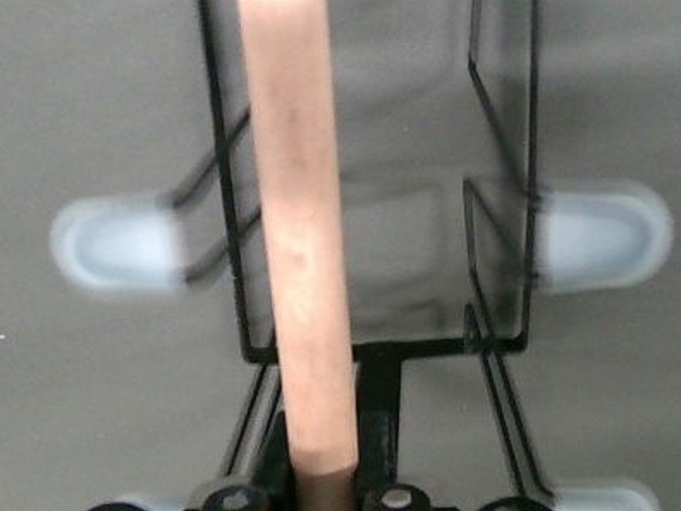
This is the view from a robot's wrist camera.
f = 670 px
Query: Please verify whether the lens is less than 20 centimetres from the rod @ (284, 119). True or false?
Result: True
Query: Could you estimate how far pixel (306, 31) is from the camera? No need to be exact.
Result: 10 centimetres
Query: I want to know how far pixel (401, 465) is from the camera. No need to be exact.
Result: 35 centimetres
